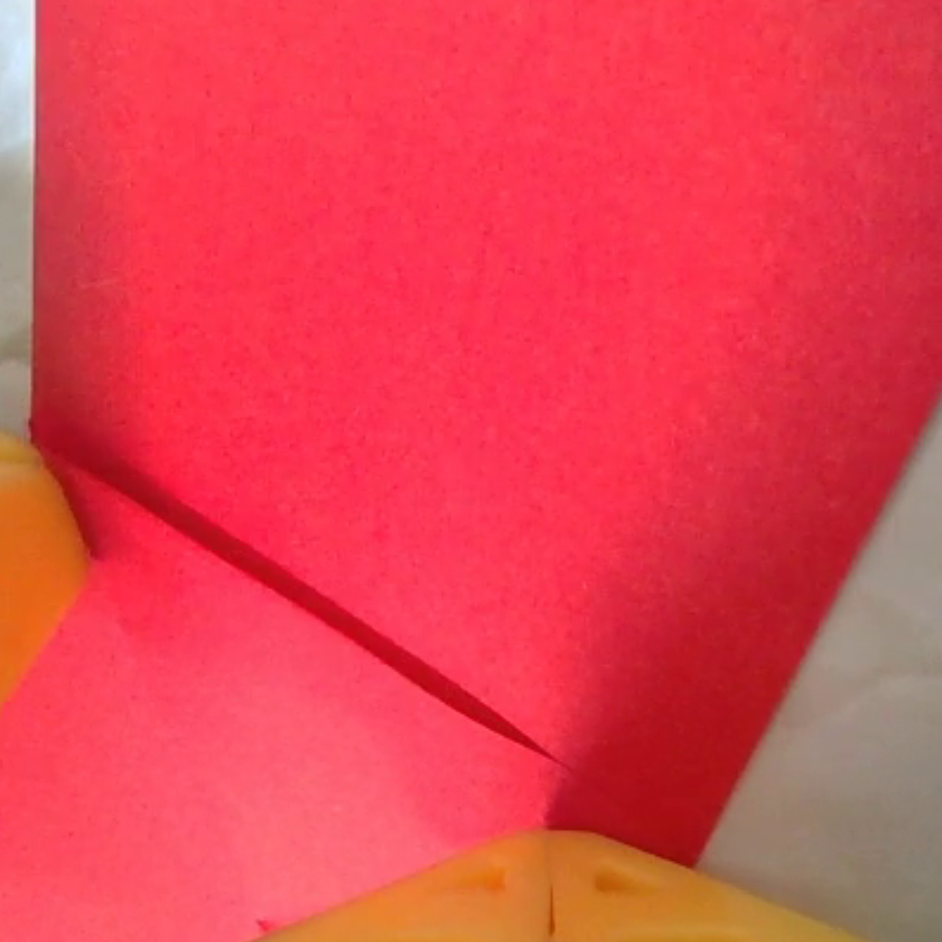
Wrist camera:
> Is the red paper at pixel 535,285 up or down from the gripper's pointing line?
up
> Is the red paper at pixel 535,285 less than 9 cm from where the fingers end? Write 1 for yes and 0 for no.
1
